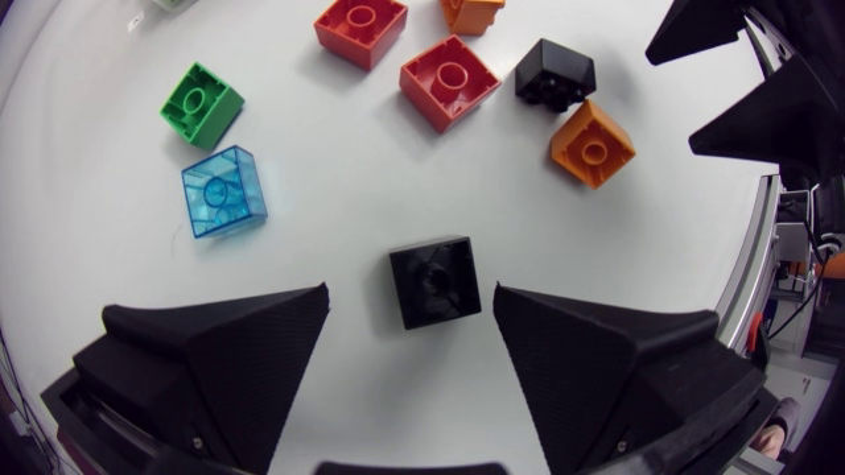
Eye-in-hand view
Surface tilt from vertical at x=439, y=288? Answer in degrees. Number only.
85
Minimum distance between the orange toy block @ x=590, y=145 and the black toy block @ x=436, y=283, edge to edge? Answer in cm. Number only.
6.0
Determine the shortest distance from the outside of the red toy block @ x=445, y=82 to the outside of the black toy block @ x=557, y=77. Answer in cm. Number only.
1.4
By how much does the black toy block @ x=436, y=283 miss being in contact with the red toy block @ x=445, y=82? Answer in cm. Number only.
4.6
